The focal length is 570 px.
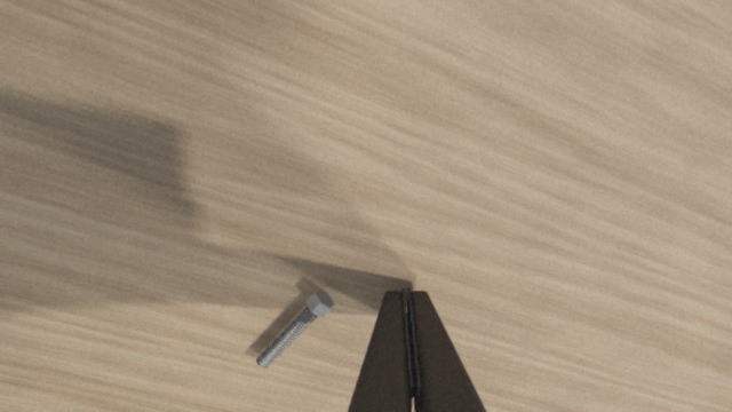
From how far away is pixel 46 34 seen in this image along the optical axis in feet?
0.372

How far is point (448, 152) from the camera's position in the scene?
136 millimetres

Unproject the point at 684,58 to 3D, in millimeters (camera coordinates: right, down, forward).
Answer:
(73, -34, 131)

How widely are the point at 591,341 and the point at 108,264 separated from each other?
13.7 centimetres

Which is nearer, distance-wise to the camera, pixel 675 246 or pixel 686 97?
pixel 686 97

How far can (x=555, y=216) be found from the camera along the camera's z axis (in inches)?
5.85

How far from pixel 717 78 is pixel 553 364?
92mm

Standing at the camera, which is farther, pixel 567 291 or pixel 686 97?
pixel 567 291

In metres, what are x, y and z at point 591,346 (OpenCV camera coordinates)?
(0.068, 0.042, 0.173)

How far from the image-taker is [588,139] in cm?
13.9

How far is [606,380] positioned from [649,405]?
2.2cm

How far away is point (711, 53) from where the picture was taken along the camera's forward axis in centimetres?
13.1

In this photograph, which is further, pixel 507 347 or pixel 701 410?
pixel 701 410

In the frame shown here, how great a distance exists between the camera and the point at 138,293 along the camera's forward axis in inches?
5.72

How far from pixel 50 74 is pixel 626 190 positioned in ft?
0.448

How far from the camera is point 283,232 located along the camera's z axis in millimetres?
141

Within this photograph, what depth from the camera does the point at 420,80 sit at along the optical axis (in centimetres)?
12.7

